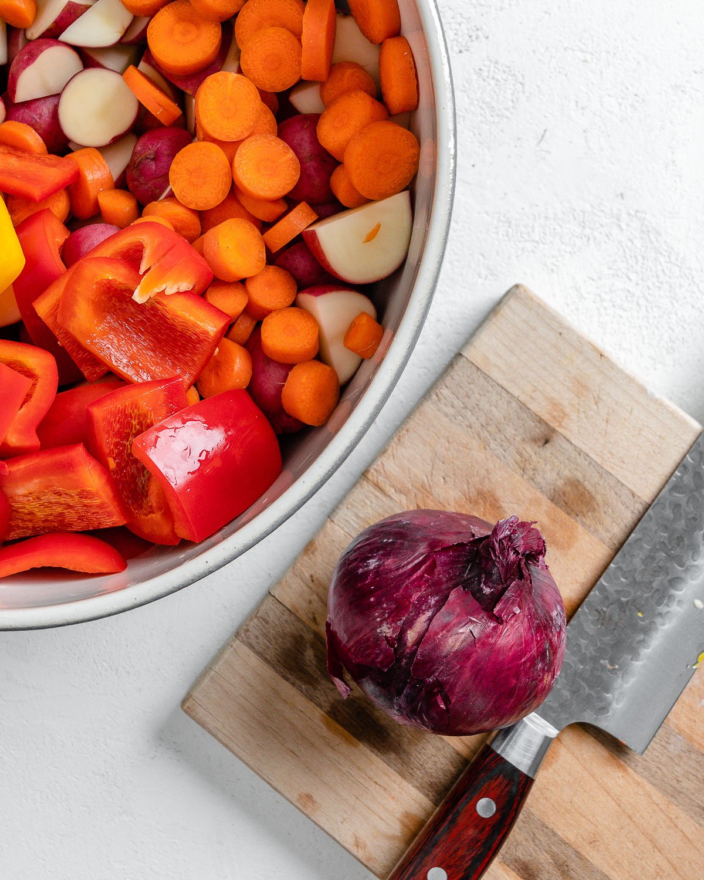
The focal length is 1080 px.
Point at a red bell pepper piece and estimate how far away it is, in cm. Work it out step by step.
Location: (39, 279)
Edges: (35, 214), (61, 383)
Size in the image = √((61 - 35)² + (383 - 214)²) = 171 px
True size ≈ 6.7 cm
Distance from the camera = focal length × true size / size in the image = 1080 × 6.7 / 171 = 42.3 cm
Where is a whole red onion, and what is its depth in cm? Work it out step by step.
Location: (446, 619)
Edges: (330, 586), (562, 656)
Size in the image = √((562 - 330)² + (656 - 586)²) = 242 px
True size ≈ 9.2 cm
Distance from the camera = focal length × true size / size in the image = 1080 × 9.2 / 242 = 41.1 cm
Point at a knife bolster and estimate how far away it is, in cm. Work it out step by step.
Location: (525, 743)
Edges: (504, 758), (552, 725)
Size in the image = √((552 - 504)² + (758 - 725)²) = 58 px
True size ≈ 2.4 cm
Distance from the camera = focal length × true size / size in the image = 1080 × 2.4 / 58 = 44.7 cm
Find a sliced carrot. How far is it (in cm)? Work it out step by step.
Location: (382, 159)
Edges: (358, 190), (406, 128)
Size in the image = √((406 - 358)² + (190 - 128)²) = 78 px
True size ≈ 2.9 cm
Distance from the camera = focal length × true size / size in the image = 1080 × 2.9 / 78 = 40.2 cm
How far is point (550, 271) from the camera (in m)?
0.50
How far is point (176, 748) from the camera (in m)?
0.49
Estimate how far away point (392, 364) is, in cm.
37.9
